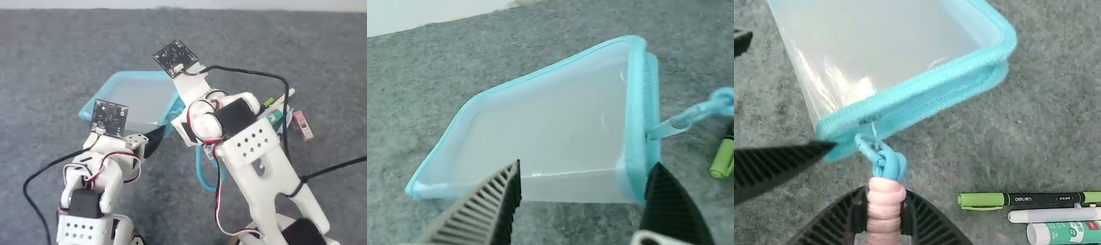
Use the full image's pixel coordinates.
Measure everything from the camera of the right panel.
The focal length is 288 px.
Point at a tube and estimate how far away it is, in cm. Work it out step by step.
Position in the image: (1064, 233)
Edges: (1064, 222), (1065, 244)
Span in the image = √((1065 − 1064)² + (244 − 222)²) = 22 px
True span ≈ 2.0 cm
Distance from the camera = focal length × true span ÷ span in the image = 288 × 2.0 ÷ 22 = 26.2 cm
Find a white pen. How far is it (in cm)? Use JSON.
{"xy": [1054, 215], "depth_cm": 26.7}
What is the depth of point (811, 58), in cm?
25.3
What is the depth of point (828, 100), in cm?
23.9
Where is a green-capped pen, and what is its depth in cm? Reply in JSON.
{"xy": [1025, 201], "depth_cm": 26.5}
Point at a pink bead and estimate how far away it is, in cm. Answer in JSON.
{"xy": [884, 222], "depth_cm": 12.6}
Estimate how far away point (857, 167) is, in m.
0.268
